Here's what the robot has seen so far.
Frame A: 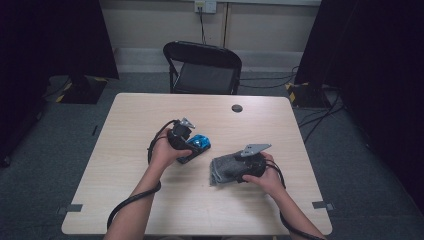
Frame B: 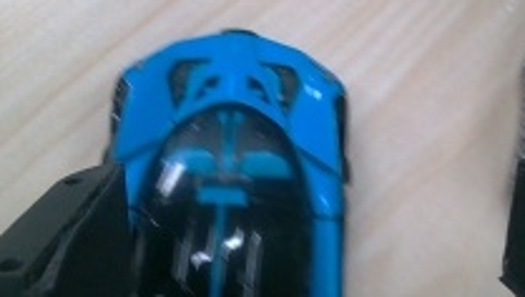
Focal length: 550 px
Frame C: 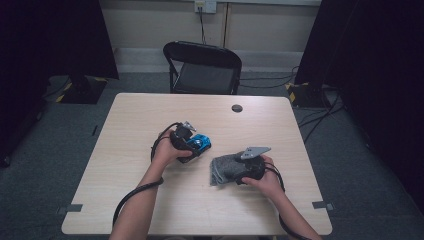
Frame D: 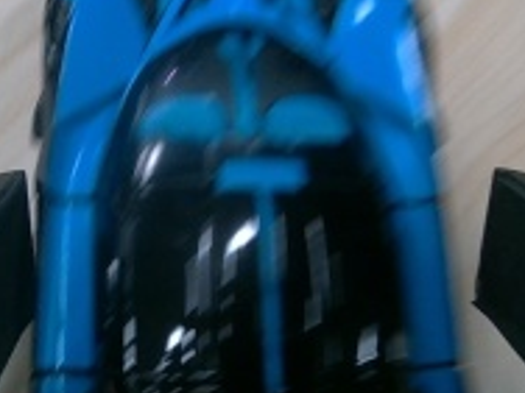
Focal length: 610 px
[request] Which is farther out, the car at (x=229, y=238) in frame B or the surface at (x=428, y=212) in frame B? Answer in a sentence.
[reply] Out of the car at (x=229, y=238) in frame B and the surface at (x=428, y=212) in frame B, the one further from the camera is the surface at (x=428, y=212) in frame B.
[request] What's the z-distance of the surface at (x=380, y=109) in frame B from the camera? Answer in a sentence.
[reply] From where the picture was taken, the surface at (x=380, y=109) in frame B is about 182 mm away.
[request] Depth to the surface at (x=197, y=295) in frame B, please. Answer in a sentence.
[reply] In camera coordinates, the surface at (x=197, y=295) in frame B has a depth of 125 mm.
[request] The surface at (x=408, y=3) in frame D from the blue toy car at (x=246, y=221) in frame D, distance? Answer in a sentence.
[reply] distance from the surface at (x=408, y=3) in frame D to the blue toy car at (x=246, y=221) in frame D is roughly 44 mm
